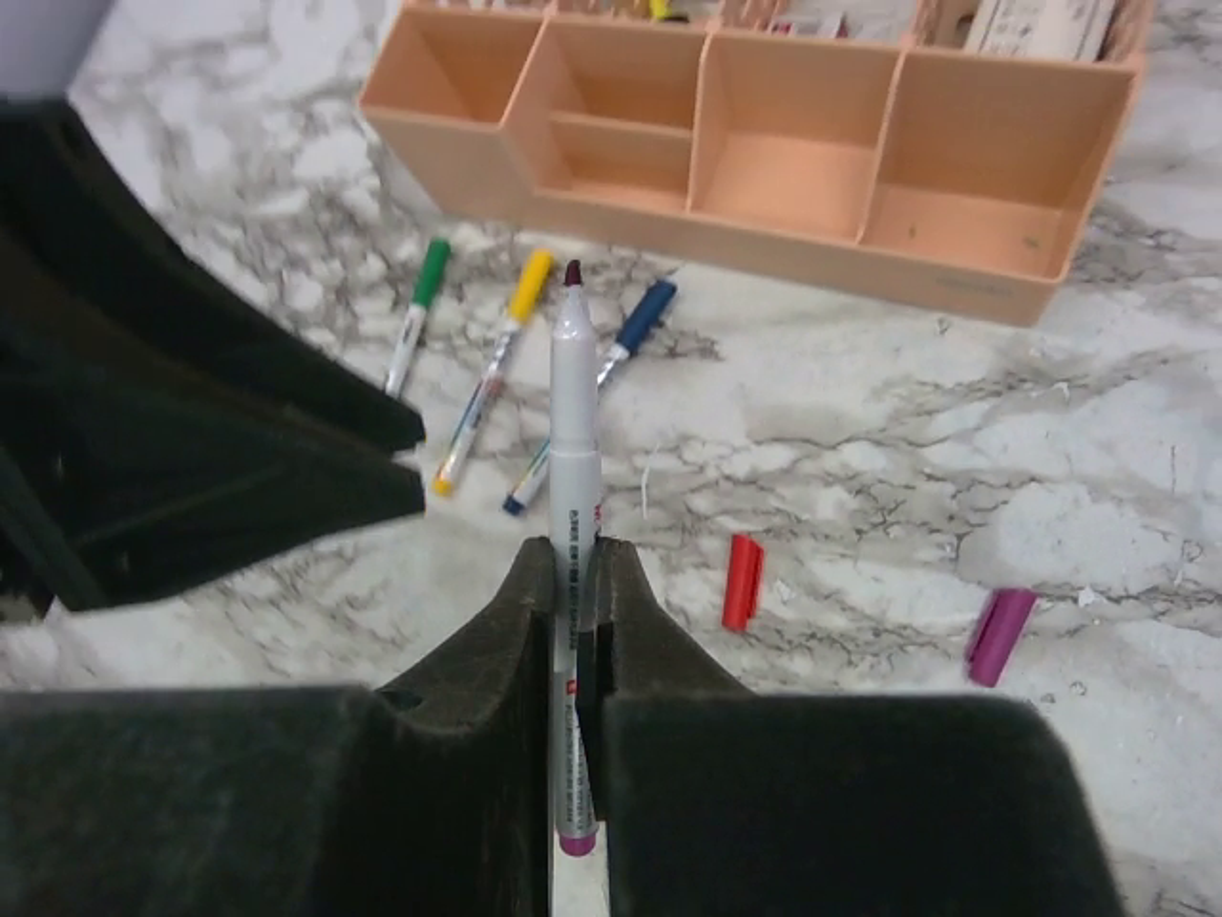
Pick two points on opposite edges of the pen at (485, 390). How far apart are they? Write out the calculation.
Actual size ~ 14.0 cm
Edges: (441, 494), (544, 251)
Size in the image = sqrt((544 - 441)**2 + (494 - 251)**2) = 264 px
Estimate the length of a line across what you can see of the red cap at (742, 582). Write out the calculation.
Actual size ~ 4.1 cm
Edges: (737, 631), (748, 538)
Size in the image = sqrt((748 - 737)**2 + (631 - 538)**2) = 94 px
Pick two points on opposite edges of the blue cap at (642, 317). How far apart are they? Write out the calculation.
Actual size ~ 4.0 cm
Edges: (623, 346), (669, 281)
Size in the image = sqrt((669 - 623)**2 + (346 - 281)**2) = 80 px
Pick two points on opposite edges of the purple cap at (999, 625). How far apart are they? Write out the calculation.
Actual size ~ 4.2 cm
Edges: (973, 681), (1018, 588)
Size in the image = sqrt((1018 - 973)**2 + (681 - 588)**2) = 103 px
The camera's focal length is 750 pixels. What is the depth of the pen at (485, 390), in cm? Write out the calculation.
Depth = focal length * actual size / size in the image = 750 * 14.0 / 264 = 39.8 cm
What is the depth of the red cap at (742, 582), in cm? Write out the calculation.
Depth = focal length * actual size / size in the image = 750 * 4.1 / 94 = 32.7 cm
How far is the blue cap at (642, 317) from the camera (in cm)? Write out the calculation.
Depth = focal length * actual size / size in the image = 750 * 4.0 / 80 = 37.5 cm
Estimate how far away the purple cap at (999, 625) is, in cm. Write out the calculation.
Depth = focal length * actual size / size in the image = 750 * 4.2 / 103 = 30.6 cm
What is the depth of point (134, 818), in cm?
3.1
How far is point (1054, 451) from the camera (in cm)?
32.2
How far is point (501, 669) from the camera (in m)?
0.08
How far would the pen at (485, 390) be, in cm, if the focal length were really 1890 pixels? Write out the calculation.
Depth = focal length * actual size / size in the image = 1890 * 14.0 / 264 = 100.2 cm
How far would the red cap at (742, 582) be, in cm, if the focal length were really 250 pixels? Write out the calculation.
Depth = focal length * actual size / size in the image = 250 * 4.1 / 94 = 10.9 cm
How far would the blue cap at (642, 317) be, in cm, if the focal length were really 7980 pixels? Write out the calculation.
Depth = focal length * actual size / size in the image = 7980 * 4.0 / 80 = 399.0 cm
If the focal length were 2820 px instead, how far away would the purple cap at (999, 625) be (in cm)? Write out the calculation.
Depth = focal length * actual size / size in the image = 2820 * 4.2 / 103 = 115.0 cm
